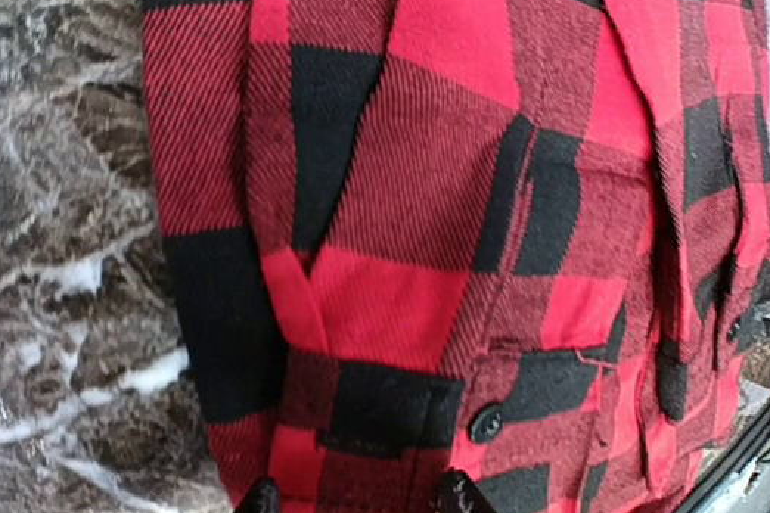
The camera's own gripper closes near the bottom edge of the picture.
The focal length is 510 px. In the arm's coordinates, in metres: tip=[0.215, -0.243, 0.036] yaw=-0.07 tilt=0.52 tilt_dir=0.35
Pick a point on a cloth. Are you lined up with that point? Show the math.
Cloth: at (456, 106)
Where the gripper would land: (360, 493)
Offset right in the picture ≈ 0.027 m
Offset up in the picture ≈ 0.074 m
Picture right, in the arm's axes = (cos(yaw), sin(yaw)) = (cos(-0.07), sin(-0.07)) = (0.998, -0.070)
Picture up, in the arm's axes = (-sin(yaw), cos(yaw)) = (0.070, 0.998)
Move = offset right × picture right + offset up × picture up = 0.027 × (0.998, -0.070) + 0.074 × (0.070, 0.998) = (0.032, 0.072) m
Goal = tip + move = (0.215, -0.243) + (0.032, 0.072) = (0.247, -0.171) m
Distance to move = √(0.032² + 0.072²) = 0.079 m
Lined up (within 0.02 m)? 0.079 ≥ 0.02, so no
